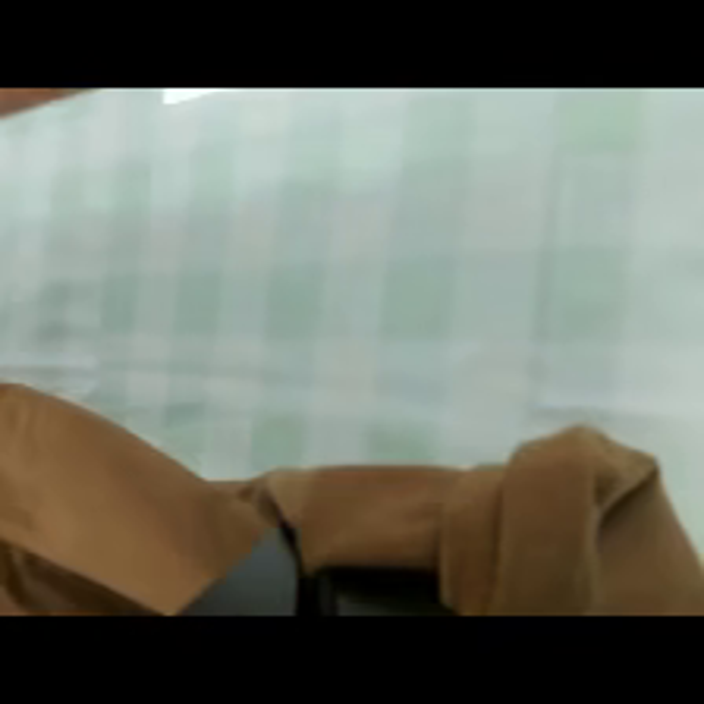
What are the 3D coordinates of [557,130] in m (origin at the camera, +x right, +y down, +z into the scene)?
(0.106, -0.110, 0.304)

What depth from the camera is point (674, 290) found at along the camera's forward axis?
10.73 inches

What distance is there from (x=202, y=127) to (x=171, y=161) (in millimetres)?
33

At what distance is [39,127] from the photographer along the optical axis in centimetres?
56.3

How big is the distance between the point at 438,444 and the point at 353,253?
0.357 ft

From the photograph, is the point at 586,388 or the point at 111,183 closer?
the point at 586,388

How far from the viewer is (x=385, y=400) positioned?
1.151 ft

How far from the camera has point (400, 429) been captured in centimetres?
34.4

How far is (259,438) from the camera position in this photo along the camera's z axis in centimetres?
40.2

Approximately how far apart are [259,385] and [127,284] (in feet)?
0.463

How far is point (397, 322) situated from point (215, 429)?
0.445 ft

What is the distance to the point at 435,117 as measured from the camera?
1.120 ft

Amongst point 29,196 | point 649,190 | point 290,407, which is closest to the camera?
point 649,190

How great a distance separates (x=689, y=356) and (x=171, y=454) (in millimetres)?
294

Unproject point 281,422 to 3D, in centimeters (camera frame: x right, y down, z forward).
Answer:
(-1.3, 1.7, 39.2)

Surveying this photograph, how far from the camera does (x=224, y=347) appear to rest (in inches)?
16.65

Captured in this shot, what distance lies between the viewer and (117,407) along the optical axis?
484 millimetres

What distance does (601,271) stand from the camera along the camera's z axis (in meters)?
0.290

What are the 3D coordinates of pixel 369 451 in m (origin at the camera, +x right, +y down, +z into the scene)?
(0.031, 0.030, 0.354)

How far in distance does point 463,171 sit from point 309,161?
0.310ft

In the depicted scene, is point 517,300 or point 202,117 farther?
point 202,117

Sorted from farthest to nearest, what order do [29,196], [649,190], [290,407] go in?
[29,196], [290,407], [649,190]
